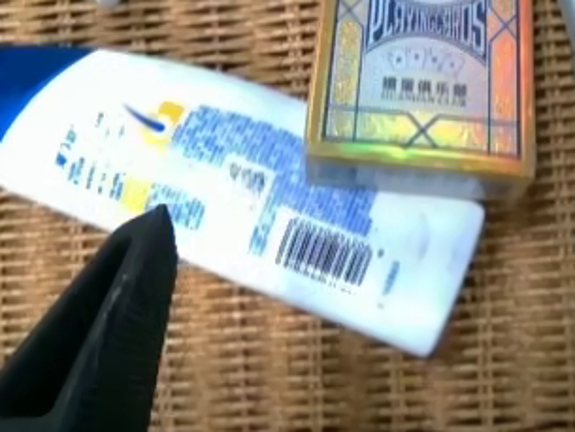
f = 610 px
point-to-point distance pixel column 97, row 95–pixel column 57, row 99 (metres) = 0.012
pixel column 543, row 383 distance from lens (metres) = 0.191
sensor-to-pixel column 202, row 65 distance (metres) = 0.209
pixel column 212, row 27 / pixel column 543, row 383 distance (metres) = 0.161
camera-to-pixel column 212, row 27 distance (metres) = 0.210
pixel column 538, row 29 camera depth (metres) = 0.196
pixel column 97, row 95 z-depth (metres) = 0.187
